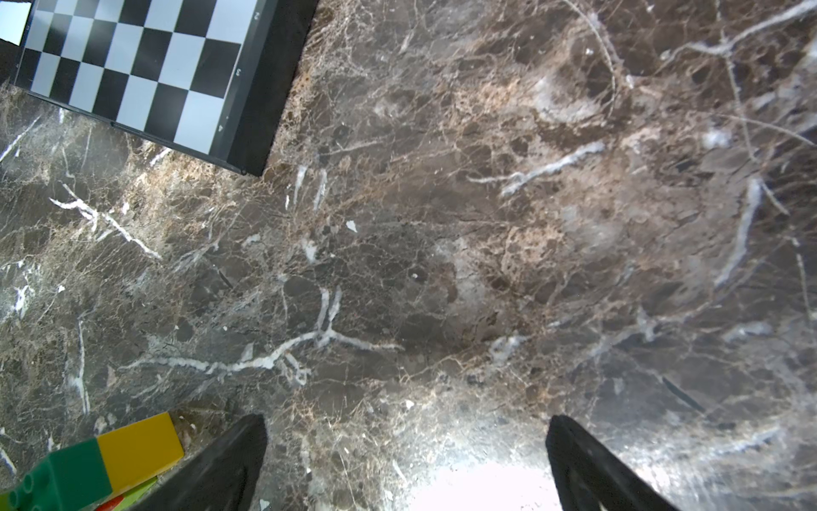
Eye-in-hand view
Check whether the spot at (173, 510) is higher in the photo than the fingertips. No.
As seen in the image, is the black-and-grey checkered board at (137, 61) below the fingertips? No.
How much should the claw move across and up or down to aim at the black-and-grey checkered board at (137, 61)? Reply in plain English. Shift 18.6 centimetres to the left and 11.5 centimetres up.
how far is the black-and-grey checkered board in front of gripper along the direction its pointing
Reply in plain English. 17.1 centimetres in the pointing direction.
